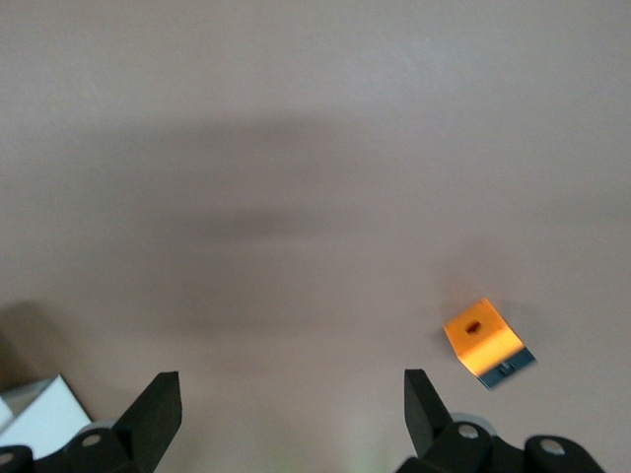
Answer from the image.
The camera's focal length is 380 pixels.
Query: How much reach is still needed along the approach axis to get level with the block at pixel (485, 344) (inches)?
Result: 11.2 inches
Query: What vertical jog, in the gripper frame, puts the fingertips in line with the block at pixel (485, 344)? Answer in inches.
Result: Down 4.1 inches
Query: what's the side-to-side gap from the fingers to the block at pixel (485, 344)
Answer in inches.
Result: Right 8.5 inches
